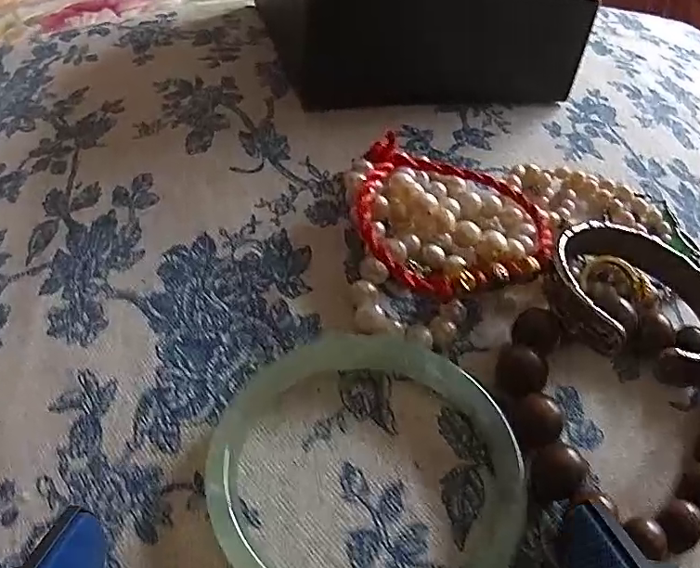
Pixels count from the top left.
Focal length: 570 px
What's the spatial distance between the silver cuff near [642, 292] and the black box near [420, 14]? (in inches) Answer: It comes to 5.0 in.
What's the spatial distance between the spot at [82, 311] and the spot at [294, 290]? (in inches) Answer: It comes to 2.4 in.
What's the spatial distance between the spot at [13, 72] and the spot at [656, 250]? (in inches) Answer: It comes to 11.7 in.
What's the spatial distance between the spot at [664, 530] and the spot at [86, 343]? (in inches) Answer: It comes to 6.1 in.
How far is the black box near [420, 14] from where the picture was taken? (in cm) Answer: I'd say 19.6 cm.
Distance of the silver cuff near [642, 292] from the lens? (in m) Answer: The camera is 0.160 m from the silver cuff near [642, 292].
